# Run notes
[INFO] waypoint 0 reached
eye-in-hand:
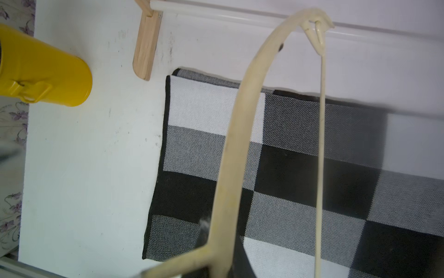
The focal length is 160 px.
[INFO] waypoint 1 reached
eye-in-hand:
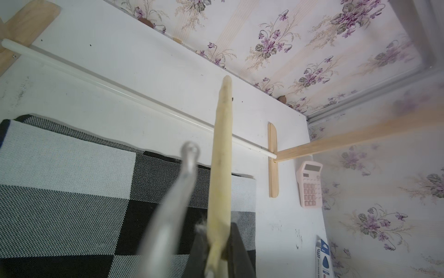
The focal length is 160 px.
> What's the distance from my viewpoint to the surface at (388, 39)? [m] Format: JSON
{"value_m": 0.429}
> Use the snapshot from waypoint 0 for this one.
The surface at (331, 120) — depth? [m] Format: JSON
{"value_m": 0.232}
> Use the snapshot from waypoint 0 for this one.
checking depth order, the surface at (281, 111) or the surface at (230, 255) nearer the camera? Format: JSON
{"value": "surface at (230, 255)"}
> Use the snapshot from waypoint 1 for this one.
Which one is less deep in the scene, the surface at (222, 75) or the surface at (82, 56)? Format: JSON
{"value": "surface at (82, 56)"}
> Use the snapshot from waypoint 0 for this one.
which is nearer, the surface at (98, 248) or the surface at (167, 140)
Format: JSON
{"value": "surface at (167, 140)"}
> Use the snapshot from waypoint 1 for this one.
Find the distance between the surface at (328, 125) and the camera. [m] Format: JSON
{"value_m": 0.705}
